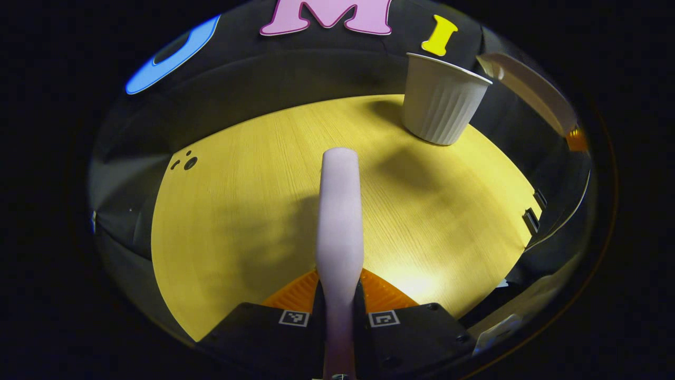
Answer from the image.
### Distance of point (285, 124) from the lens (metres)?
0.378

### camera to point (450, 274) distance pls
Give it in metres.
0.175

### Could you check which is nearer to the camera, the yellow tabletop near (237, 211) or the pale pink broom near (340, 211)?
pale pink broom

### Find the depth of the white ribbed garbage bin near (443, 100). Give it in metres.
0.235

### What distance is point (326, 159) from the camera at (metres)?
0.147

